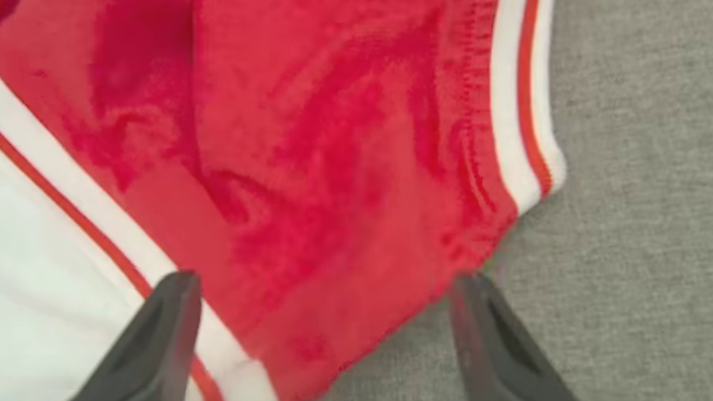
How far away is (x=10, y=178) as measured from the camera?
0.166m

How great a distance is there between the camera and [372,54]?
16.5cm

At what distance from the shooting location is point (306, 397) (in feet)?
0.374

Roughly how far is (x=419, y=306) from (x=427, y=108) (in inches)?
2.19

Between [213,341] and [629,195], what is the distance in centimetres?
10.0

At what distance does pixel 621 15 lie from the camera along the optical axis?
6.75 inches

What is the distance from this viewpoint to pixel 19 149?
0.550 feet

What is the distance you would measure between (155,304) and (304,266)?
55 mm

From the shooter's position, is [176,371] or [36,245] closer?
[176,371]

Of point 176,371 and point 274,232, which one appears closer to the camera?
point 176,371

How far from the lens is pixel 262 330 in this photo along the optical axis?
13.0 cm

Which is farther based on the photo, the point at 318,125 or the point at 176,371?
the point at 318,125

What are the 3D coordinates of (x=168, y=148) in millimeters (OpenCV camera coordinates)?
(-51, -14, 169)

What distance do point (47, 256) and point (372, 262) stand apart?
0.293 feet

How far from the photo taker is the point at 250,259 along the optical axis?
14.9 centimetres

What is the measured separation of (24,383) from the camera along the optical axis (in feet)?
0.433

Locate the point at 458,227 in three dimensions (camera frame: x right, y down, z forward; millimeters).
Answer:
(22, 6, 136)

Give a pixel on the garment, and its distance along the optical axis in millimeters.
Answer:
(259,73), 168 millimeters
